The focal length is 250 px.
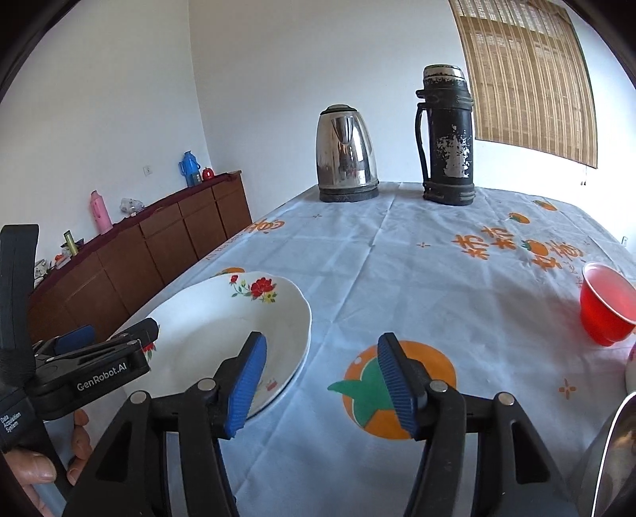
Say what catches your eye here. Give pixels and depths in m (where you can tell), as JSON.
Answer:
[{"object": "red bowl", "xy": [606, 306]}, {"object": "pale blue tablecloth", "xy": [397, 271], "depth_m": 0.293}]

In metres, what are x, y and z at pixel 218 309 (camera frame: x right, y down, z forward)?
(-0.105, 0.037, 0.236)

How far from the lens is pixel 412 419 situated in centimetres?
6.8

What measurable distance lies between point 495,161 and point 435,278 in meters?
1.714

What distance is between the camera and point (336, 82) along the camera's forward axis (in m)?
1.446

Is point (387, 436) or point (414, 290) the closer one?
point (387, 436)

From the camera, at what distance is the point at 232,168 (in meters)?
2.290

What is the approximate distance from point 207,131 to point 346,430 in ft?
9.493

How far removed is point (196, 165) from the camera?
2.074m

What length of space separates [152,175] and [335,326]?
2.431 m

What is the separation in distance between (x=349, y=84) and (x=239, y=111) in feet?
3.633

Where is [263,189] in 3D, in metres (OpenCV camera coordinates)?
(-0.570, -0.838, 2.287)

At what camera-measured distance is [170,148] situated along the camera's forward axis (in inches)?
73.48

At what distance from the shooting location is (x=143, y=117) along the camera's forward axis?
1.474 meters

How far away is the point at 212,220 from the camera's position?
2065 mm

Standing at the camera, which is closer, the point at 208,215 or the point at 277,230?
the point at 277,230

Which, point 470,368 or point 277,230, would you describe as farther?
point 277,230

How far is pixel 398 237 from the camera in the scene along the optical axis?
0.373m
